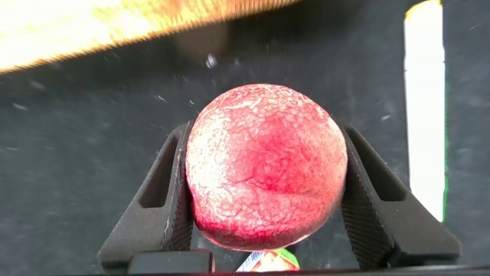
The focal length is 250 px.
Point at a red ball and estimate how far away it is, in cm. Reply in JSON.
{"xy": [266, 159], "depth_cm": 7.9}
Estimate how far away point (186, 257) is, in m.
0.07
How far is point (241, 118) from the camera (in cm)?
8.6
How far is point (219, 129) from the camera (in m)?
0.09
